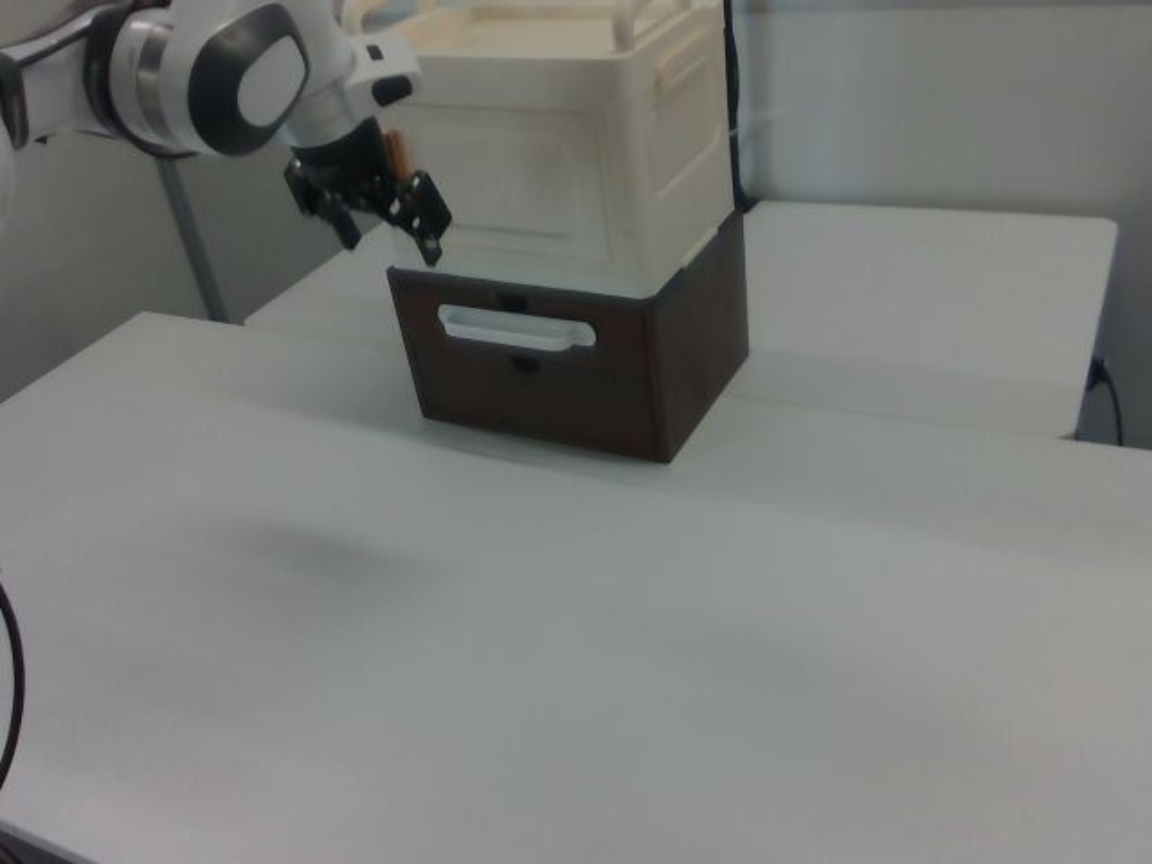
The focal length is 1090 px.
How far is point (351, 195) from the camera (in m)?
0.976
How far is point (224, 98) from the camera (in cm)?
74.8
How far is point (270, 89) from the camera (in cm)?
77.3
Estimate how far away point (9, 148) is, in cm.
60.9
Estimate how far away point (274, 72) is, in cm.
77.2
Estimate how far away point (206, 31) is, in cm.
74.4
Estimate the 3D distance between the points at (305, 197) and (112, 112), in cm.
24.0
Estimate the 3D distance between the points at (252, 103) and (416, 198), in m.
0.201
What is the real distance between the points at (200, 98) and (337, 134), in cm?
15.2
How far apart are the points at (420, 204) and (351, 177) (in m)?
0.062
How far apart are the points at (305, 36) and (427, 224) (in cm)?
20.2
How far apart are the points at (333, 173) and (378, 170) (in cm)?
4.0
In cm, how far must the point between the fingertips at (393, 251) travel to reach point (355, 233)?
4.5
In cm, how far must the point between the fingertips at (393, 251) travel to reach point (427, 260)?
5.0
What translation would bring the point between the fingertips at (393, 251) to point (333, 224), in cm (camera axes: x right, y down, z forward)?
-5.4, -2.3, -1.5
